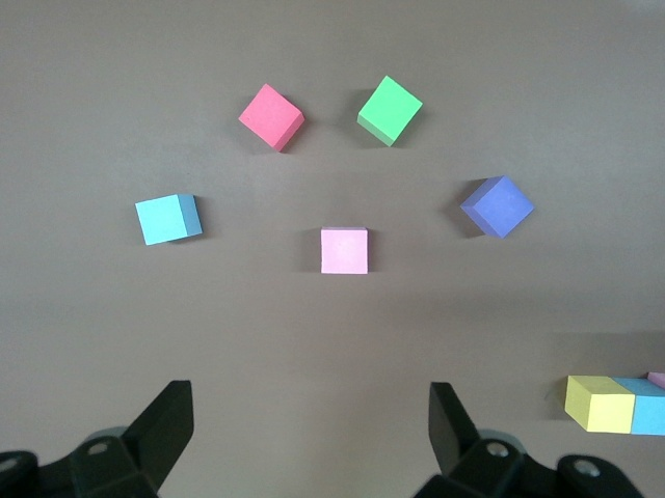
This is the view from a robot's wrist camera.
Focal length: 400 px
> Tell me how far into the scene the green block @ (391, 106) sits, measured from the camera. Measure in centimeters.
51.9 cm
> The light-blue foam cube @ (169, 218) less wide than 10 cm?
yes
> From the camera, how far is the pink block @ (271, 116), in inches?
20.7 in
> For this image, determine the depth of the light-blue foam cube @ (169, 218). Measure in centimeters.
54.4 cm
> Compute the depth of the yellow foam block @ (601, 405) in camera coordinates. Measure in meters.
0.575 m
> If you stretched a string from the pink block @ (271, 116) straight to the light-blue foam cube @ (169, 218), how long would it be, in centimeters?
19.4 cm
